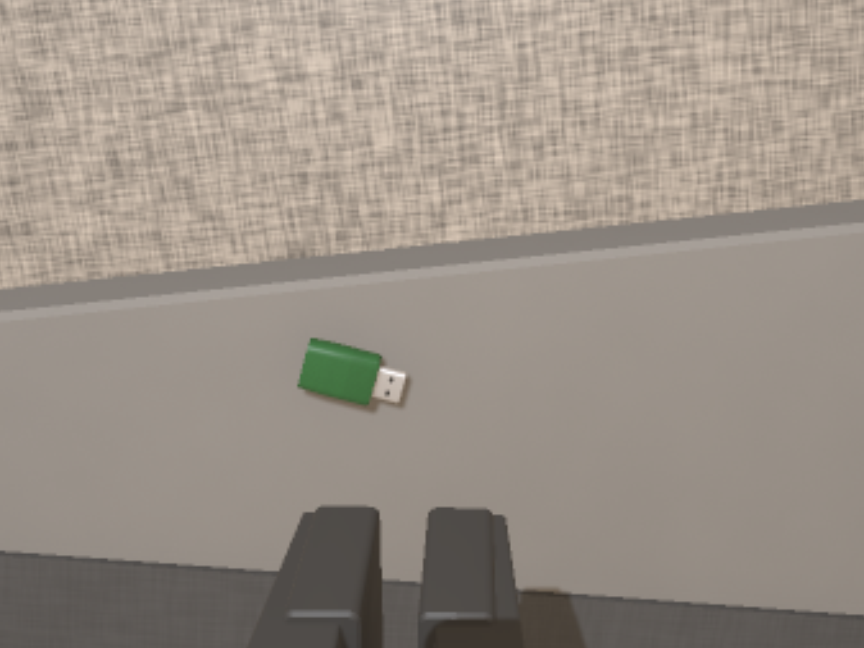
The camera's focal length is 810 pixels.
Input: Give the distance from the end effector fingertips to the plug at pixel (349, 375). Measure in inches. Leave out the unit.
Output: 3.0
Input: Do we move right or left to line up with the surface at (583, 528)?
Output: right
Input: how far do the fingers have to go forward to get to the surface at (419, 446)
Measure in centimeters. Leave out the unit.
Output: 7.9
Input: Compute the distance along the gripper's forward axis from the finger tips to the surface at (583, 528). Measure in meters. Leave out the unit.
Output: 0.078
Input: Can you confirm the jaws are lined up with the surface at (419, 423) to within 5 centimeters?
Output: yes
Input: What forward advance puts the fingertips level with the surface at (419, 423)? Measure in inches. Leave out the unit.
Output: 3.1
